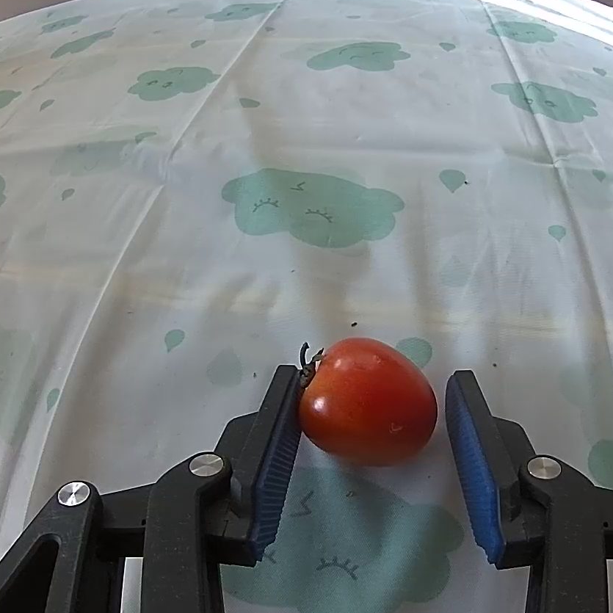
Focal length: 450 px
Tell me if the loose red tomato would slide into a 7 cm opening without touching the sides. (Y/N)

Y.

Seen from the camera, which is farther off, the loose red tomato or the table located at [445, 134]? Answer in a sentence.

The table lies farther out.

